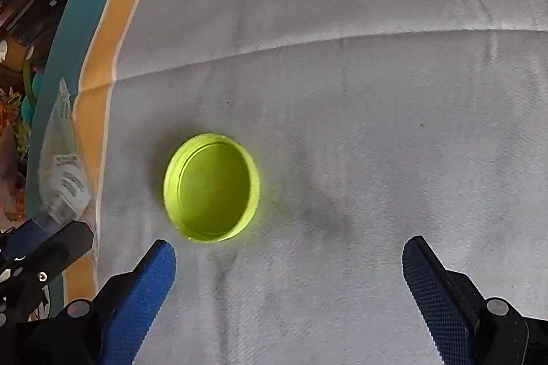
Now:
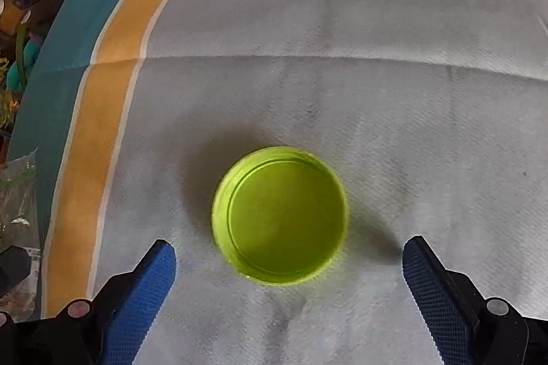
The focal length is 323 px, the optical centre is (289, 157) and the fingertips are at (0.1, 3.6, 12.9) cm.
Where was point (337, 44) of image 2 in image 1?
[247, 41]
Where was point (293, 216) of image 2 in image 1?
[220, 187]
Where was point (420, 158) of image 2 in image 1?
[316, 126]
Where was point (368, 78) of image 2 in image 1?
[271, 65]
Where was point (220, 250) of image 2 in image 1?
[170, 220]
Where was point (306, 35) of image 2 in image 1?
[225, 39]
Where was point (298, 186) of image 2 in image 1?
[221, 164]
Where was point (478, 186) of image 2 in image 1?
[371, 144]
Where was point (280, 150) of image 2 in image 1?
[205, 137]
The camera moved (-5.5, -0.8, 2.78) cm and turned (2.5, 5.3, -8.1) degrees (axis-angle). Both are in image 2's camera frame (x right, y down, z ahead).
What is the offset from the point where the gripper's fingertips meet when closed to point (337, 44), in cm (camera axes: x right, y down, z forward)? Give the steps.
Same point in image 1: (247, 41)
Lens distortion: small
Corrected for the turn = (247, 41) rotated by (-2.5, -5.3, 8.1) degrees = (233, 48)
Shift in x = 233 - 337 = -104 px
Pixels from centre = 233 - 289 = -56 px
Depth = (focal length × move right - pixels from centre × move ahead) / shift = (323 × (-5.5) - (-56) × 2.78) / (-104) = (-1776.5 - (-155.68)) / (-104) = -1620.82 / (-104) = 15.6 cm
Right of the camera ≈ 2.4 cm
Down from the camera ≈ -5.8 cm
Offset = (right, down, depth) - fingertips = (2.4, -5.8, 15.6) - (0.1, 3.6, 12.9) = (2.3, -9.4, 2.7) cm
Would the fingertips close on that exact spot? no
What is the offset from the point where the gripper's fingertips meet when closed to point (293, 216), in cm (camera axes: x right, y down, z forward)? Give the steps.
Same point in image 1: (220, 187)
Lens distortion: small
Corrected for the turn = (220, 187) rotated by (-2.5, -5.3, 8.1) degrees = (183, 190)
Shift in x = 183 - 293 = -110 px
Pixels from centre = 183 - 289 = -106 px
Depth = (focal length × move right - pixels from centre × move ahead) / shift = (323 × (-5.5) - (-106) × 2.78) / (-110) = (-1776.5 - (-294.68)) / (-110) = -1481.82 / (-110) = 13.5 cm
Right of the camera = (x - centre x) × depth / focal length = (293 - 289) × 13.5 / 323 = 0.2 cm
Down from the camera = (y - centre y) × depth / focal length = (216 - 157) × 13.5 / 323 = 2.5 cm
Offset = (right, down, depth) - fingertips = (0.2, 2.5, 13.5) - (0.1, 3.6, 12.9) = (0.1, -1.1, 0.6) cm
Would the fingertips close on that exact spot? maybe
